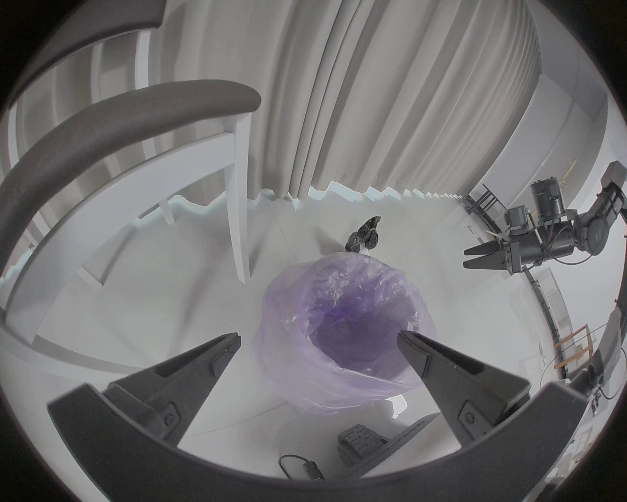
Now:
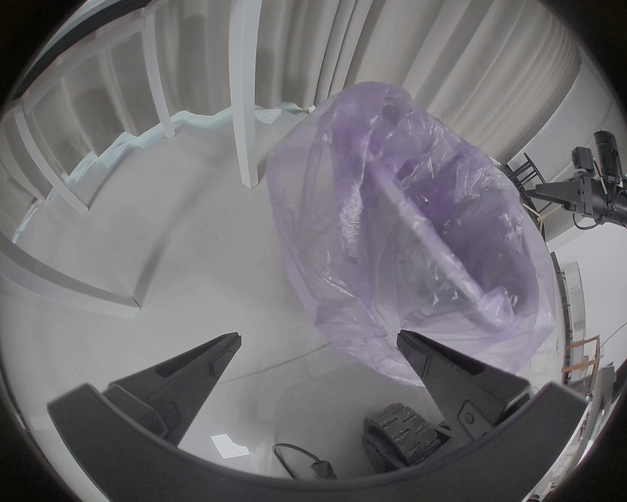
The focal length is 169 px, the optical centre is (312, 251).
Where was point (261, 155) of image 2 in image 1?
[249, 249]
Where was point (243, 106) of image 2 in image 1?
[239, 243]
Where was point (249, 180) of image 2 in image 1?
[243, 276]
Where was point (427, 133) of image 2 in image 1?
[358, 267]
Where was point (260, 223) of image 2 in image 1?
[254, 311]
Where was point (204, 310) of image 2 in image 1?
[223, 376]
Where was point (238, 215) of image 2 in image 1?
[238, 305]
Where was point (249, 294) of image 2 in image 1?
[252, 363]
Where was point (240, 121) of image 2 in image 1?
[238, 250]
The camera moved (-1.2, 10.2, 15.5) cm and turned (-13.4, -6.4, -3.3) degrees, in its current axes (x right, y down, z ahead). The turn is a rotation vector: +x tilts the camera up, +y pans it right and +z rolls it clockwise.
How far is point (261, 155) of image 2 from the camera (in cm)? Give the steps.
Same point in image 1: (249, 249)
Lens distortion: too large to triangulate
Depth by eye ≈ 38.7 cm
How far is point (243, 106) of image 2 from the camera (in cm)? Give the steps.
Same point in image 1: (239, 243)
Lens distortion: too large to triangulate
Depth by eye ≈ 18.1 cm
